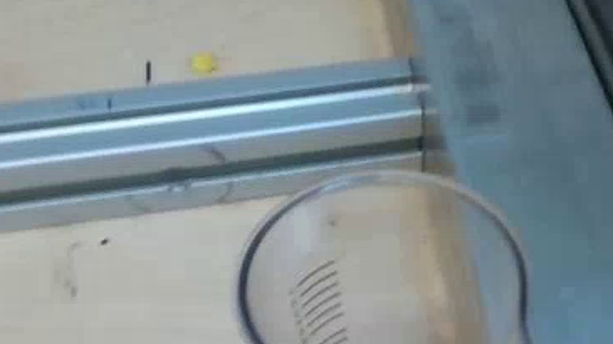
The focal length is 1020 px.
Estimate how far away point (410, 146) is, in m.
0.337
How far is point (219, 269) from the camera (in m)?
0.324
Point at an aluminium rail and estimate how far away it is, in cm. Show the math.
Location: (131, 133)
Edges: (135, 89), (151, 212)
Apparent size = √((151 - 135)² + (212 - 89)²) = 124 px
Actual size ≈ 4.0 cm
Distance = focal length · actual size / apparent size = 1020 · 4.0 / 124 = 32.9 cm
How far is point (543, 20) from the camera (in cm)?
31.8
